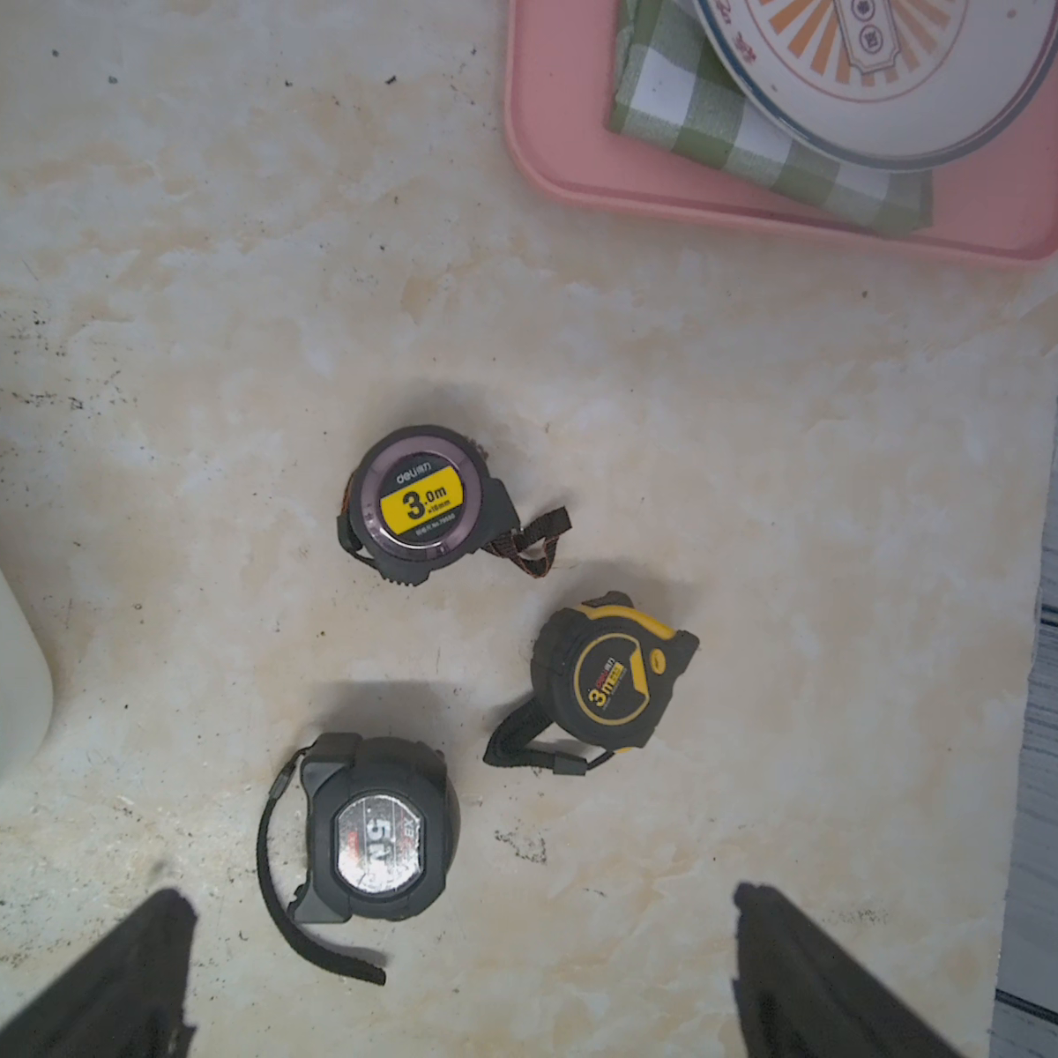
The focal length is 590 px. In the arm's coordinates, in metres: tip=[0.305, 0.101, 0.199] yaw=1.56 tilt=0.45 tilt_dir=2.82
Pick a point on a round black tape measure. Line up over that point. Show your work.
Round black tape measure: pixel (377, 787)
Spot straight below the gripper: (415, 662)
Error right in the picture ≈ -0.018 m
Error up in the picture ≈ -0.040 m
Picture right, in the arm's axes = (cos(yaw), sin(yaw)) = (cos(1.56), sin(1.56)) = (0.011, 1.000)
Picture up, in the arm's axes = (-sin(yaw), cos(yaw)) = (-1.000, 0.011)
Move = error right × picture right + error up × picture up = -0.018 × (0.011, 1.000) + (-0.040) × (-1.000, 0.011) = (0.040, -0.018) m
Goal = tip + move = (0.305, 0.101) + (0.040, -0.018) = (0.345, 0.083) m
Distance to move = √(0.040² + (-0.018)²) = 0.044 m
Lined up already (within 0.02 m)? 0.044 ≥ 0.02, so no
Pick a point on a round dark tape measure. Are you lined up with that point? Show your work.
Round dark tape measure: pixel (424, 509)
Spot straight below the gripper: (415, 662)
Error right in the picture ≈ 0.001 m
Error up in the picture ≈ 0.065 m
Picture right, in the arm's axes = (cos(yaw), sin(yaw)) = (cos(1.56), sin(1.56)) = (0.011, 1.000)
Picture up, in the arm's axes = (-sin(yaw), cos(yaw)) = (-1.000, 0.011)
Move = error right × picture right + error up × picture up = 0.001 × (0.011, 1.000) + 0.065 × (-1.000, 0.011) = (-0.065, 0.002) m
Goal = tip + move = (0.305, 0.101) + (-0.065, 0.002) = (0.240, 0.103) m
Distance to move = √((-0.065)² + 0.002²) = 0.065 m
Lined up (within 0.02 m)? 0.065 ≥ 0.02, so no
